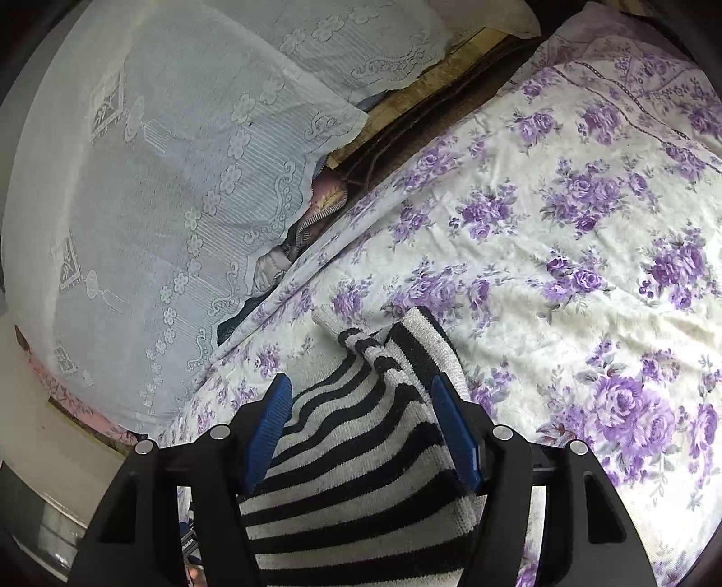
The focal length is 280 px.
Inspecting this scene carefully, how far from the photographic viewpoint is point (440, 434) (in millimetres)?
121

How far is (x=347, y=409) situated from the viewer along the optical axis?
7.43 inches

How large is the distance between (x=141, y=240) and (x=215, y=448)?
23.93 inches

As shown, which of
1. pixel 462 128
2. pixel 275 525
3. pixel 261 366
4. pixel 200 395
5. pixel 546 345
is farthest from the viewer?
pixel 200 395

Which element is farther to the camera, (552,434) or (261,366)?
(261,366)

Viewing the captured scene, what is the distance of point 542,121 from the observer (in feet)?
0.537

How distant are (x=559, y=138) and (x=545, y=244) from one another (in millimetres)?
110

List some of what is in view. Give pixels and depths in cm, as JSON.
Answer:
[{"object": "sweater", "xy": [361, 429], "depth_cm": 16.8}, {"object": "wooden board", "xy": [406, 95], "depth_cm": 33.6}]

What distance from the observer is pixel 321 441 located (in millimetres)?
184

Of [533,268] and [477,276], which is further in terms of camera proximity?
[477,276]

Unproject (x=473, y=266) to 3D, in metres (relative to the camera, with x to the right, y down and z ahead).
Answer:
(0.083, -0.031, 0.196)

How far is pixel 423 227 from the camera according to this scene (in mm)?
236

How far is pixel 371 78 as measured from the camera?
300mm

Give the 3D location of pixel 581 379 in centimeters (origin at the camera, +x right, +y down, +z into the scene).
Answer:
(10.2, 3.4, 9.7)

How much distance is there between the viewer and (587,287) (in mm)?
115

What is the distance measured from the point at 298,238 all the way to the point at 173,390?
2.126ft

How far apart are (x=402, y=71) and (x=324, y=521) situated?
20.03 inches

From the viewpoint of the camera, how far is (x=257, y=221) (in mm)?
435
